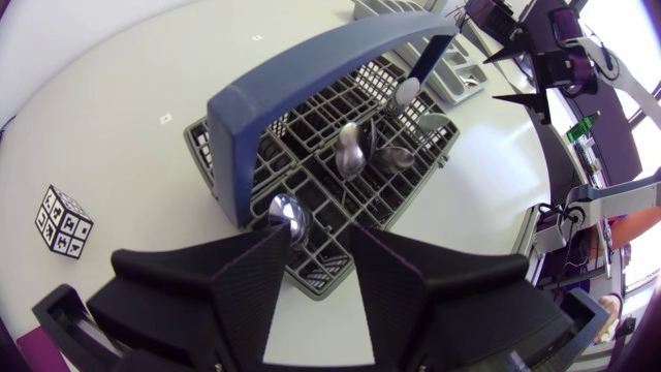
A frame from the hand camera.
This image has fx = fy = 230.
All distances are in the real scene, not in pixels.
the spot at pixel <457, 188> to the spot at pixel <460, 73> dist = 0.337 m
which farther the spot at pixel <457, 188> or the spot at pixel <460, 73> = the spot at pixel <460, 73>
the spot at pixel <516, 175> to the spot at pixel <242, 135> straight line = 0.590 m
viewer distance to the spot at pixel <242, 135> = 0.061 m
depth at the spot at pixel <193, 208> = 0.237 m
nearest pick (the spot at pixel <479, 213>, the spot at pixel <516, 175>) = the spot at pixel <479, 213>
